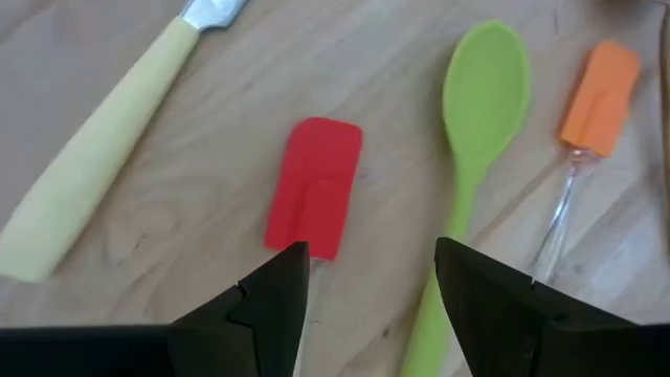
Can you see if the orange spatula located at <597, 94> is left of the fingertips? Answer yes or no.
No.
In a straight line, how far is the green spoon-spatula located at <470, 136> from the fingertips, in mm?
75 mm.
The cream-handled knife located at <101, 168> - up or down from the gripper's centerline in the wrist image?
Up.
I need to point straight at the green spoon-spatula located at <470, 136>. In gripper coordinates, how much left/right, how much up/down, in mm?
Right by 48 mm, up by 28 mm.
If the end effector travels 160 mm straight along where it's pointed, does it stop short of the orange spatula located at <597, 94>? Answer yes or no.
No.
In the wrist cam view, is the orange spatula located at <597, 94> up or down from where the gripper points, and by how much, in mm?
Up by 44 mm.
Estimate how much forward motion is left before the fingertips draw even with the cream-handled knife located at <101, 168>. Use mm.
18 mm.
